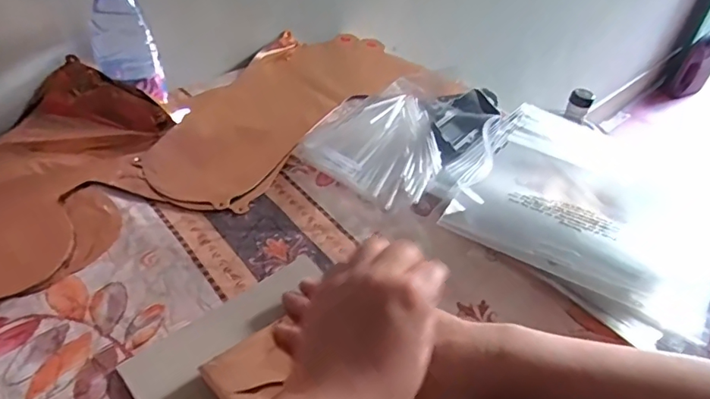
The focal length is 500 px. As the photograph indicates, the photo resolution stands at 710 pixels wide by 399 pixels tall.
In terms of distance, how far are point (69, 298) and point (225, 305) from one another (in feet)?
0.388

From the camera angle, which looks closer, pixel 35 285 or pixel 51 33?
pixel 35 285

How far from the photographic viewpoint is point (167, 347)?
0.356m

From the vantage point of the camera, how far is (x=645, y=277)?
408 mm

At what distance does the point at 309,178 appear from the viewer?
504 millimetres

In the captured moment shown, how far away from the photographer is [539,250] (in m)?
0.417

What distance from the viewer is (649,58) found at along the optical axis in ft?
5.837

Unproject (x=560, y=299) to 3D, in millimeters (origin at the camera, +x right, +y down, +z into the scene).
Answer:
(171, 83, 413)

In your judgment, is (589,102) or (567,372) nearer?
(567,372)

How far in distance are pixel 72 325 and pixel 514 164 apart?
0.423 m

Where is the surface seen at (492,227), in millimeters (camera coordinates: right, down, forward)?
(121, 24, 436)

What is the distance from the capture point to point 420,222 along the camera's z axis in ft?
1.504

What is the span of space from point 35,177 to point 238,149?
0.186 metres

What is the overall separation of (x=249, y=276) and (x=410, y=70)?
0.387m

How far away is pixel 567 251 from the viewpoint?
0.417m

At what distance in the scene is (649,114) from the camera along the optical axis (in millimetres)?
2053

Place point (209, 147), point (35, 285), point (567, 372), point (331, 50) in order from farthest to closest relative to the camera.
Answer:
point (331, 50) → point (209, 147) → point (35, 285) → point (567, 372)

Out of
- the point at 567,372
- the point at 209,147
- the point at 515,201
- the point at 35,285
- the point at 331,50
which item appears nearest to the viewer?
the point at 567,372

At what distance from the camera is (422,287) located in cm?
27.6

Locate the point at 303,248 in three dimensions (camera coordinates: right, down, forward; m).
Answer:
(-0.045, 0.043, 0.437)

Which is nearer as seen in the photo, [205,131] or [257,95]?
[205,131]

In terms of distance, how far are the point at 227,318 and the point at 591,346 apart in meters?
0.259

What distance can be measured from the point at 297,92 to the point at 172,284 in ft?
1.004
